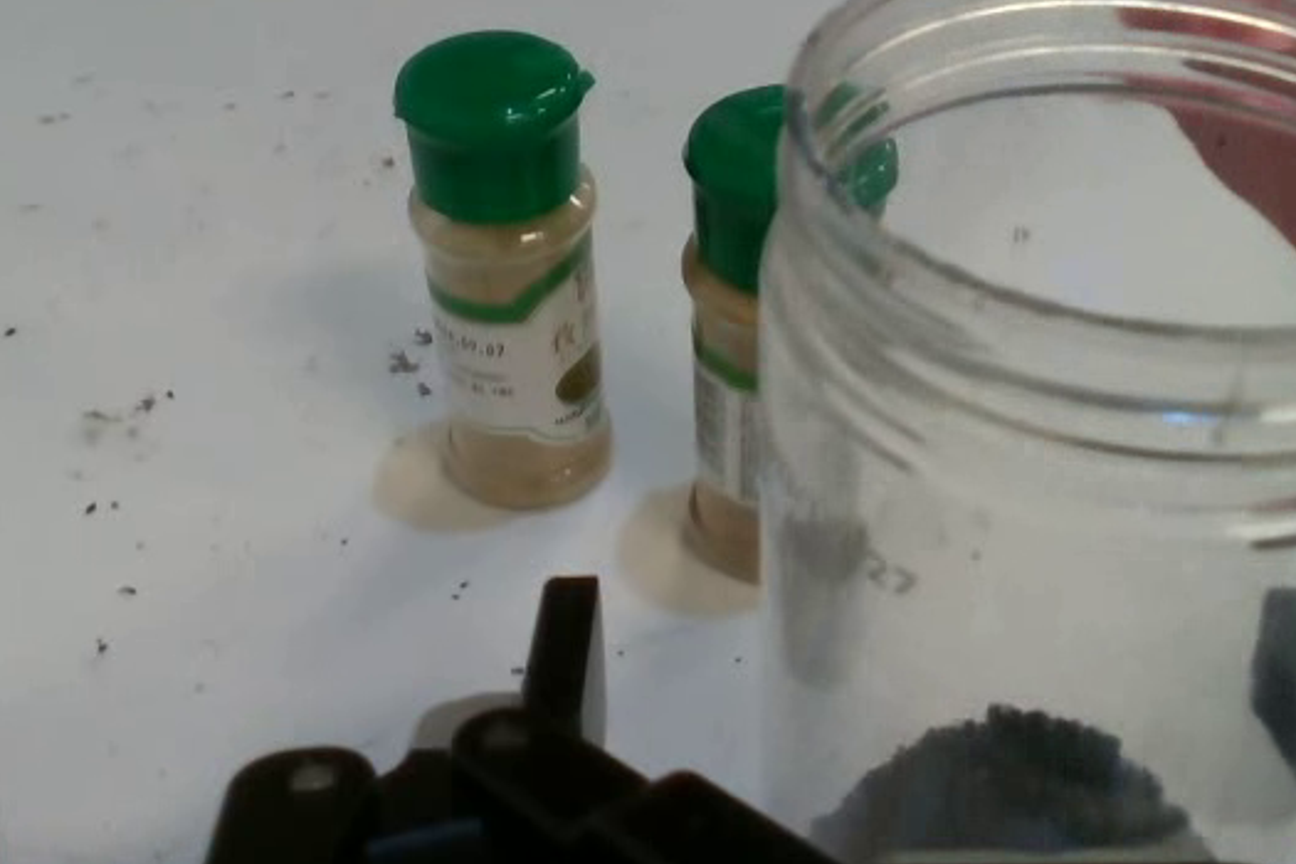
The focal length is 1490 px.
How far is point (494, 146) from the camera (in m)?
0.276
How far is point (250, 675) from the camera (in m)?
0.308
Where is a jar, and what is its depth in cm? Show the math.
Pixel: (487, 102)
Edges: (427, 274), (590, 265)
Apparent span = sqrt((590 - 427)**2 + (274 - 265)**2) = 163 px
True span ~ 3.3 cm
Distance from the camera = focal length * true span / apparent span = 1490 * 3.3 / 163 = 30.2 cm
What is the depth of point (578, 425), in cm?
32.9
